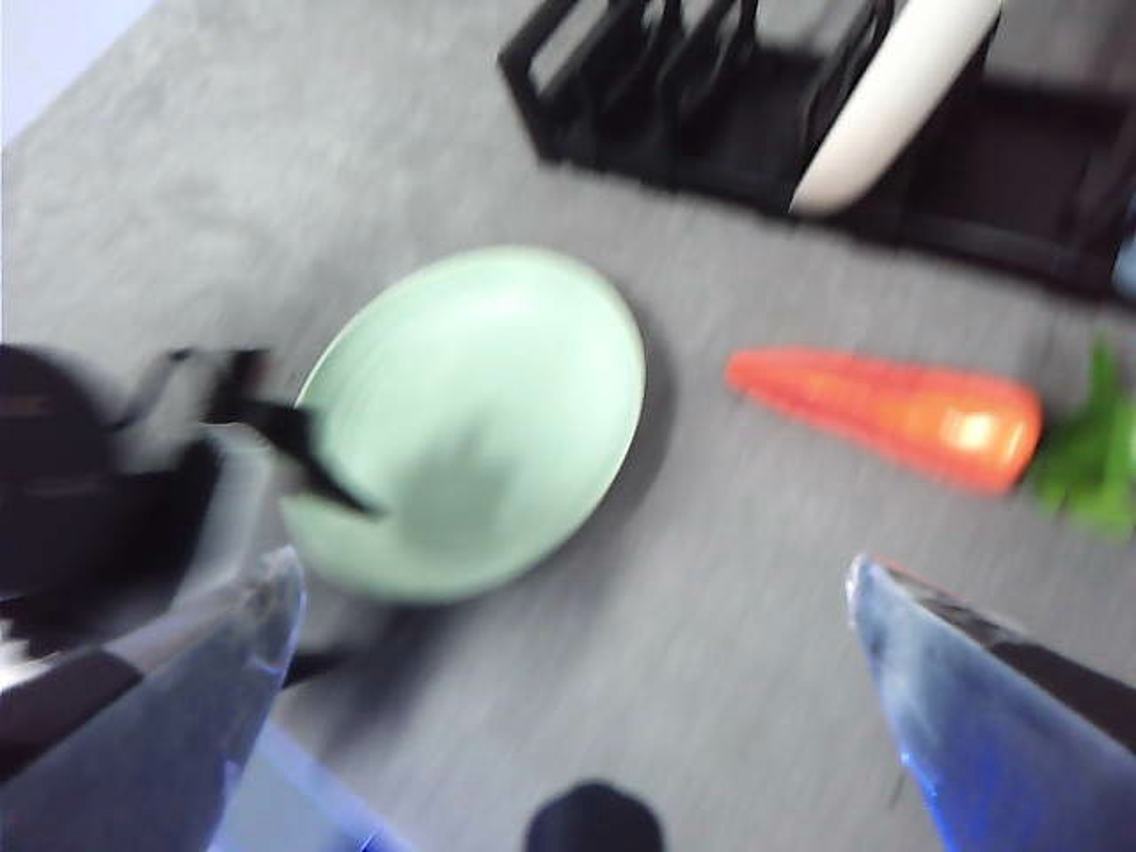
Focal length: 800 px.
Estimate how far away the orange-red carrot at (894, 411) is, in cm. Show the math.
True size ≈ 14.2 cm
Opposite edges: (726, 369), (1036, 447)
Apparent size = √((1036 − 726)² + (447 − 369)²) = 320 px
Depth = focal length × true size / apparent size = 800 × 14.2 / 320 = 35.5 cm
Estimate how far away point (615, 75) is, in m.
0.48
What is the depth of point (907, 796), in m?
0.30
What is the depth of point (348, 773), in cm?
36.2
